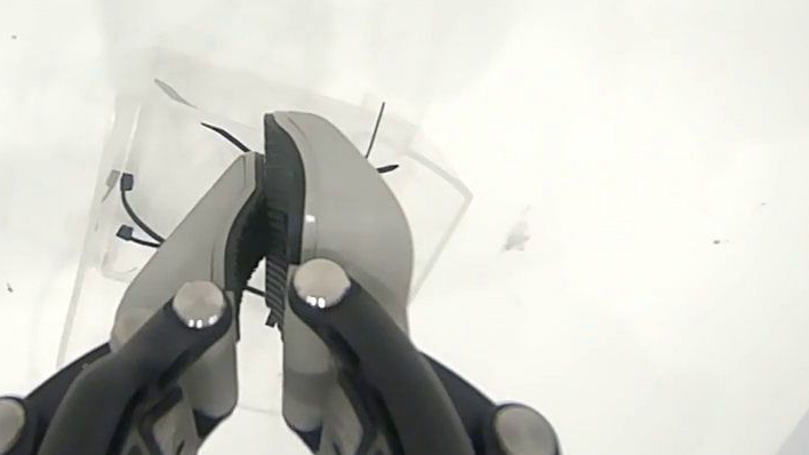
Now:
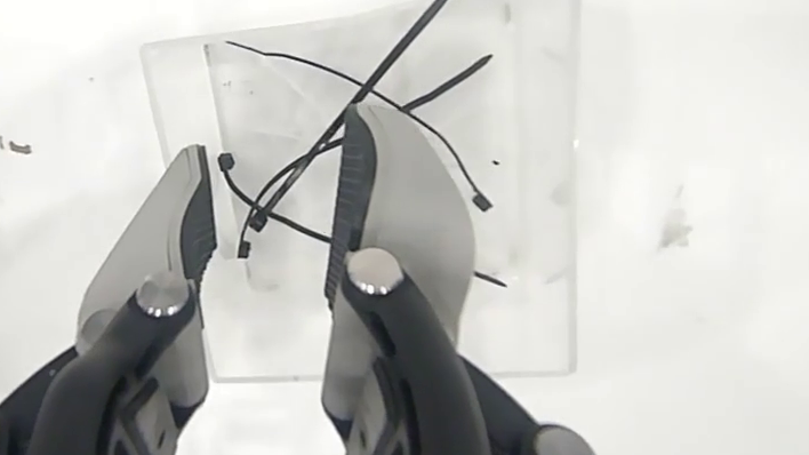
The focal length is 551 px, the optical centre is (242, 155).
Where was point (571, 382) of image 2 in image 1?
hidden
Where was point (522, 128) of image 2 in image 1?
[415, 146]
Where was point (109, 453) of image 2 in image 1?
on the gripper
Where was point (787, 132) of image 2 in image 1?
[613, 177]
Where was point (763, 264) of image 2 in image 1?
[572, 274]
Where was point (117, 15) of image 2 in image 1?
out of view
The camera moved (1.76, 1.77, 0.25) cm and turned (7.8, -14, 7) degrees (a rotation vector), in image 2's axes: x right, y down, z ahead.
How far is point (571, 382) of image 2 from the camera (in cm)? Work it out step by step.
Same point in image 1: hidden, so can't triangulate
Depth by eye ≈ 17.3 cm
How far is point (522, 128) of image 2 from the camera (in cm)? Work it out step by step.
Same point in image 1: (415, 146)
Lens distortion: small
Corrected for the turn = (415, 146) rotated by (-7.8, 14, -7) degrees = (582, 192)
Disparity in y = 192 - 128 = 64 px
Pixels from centre = 192 - 155 = 37 px
Depth = (focal length × move down - pixels from centre × move ahead) / disparity = (551 × 1.77 - 37 × 0.25) / 64 = (975.27 - 9.25) / 64 = 966.02 / 64 = 15.1 cm
